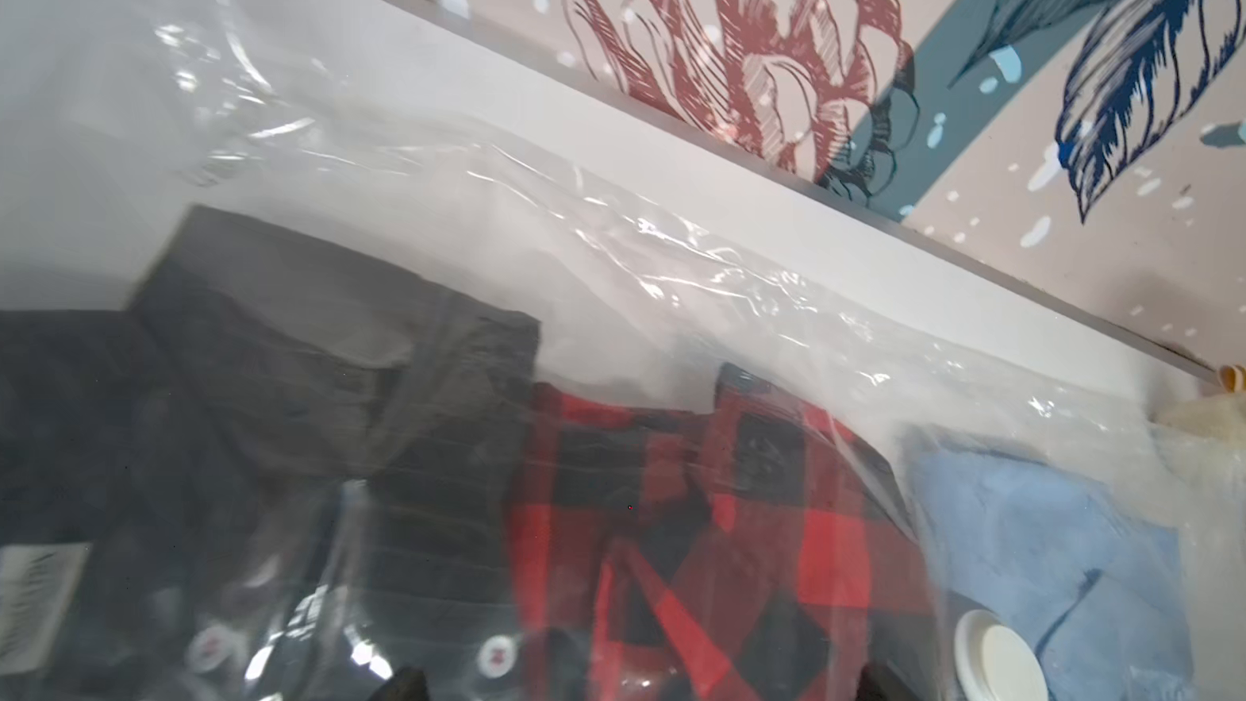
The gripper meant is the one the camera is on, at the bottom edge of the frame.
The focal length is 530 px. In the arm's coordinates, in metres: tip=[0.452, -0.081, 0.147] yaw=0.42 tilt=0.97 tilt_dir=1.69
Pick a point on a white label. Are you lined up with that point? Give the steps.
White label: pixel (32, 579)
Going straight down, the gripper lands at: (521, 669)
Gap right in the picture ~ -0.134 m
Gap up in the picture ~ 0.021 m
Picture right, in the arm's axes = (cos(yaw), sin(yaw)) = (cos(0.42), sin(0.42)) = (0.913, 0.408)
Picture up, in the arm's axes = (-sin(yaw), cos(yaw)) = (-0.408, 0.913)
Move = gap right * picture right + gap up * picture up = -0.134 * (0.913, 0.408) + 0.021 * (-0.408, 0.913) = (-0.131, -0.035) m
Target = tip + move = (0.452, -0.081) + (-0.131, -0.035) = (0.321, -0.116) m
Length of the move = sqrt((-0.131)**2 + (-0.035)**2) = 0.136 m
Lined up (within 0.02 m)? 0.136 >= 0.02, so no
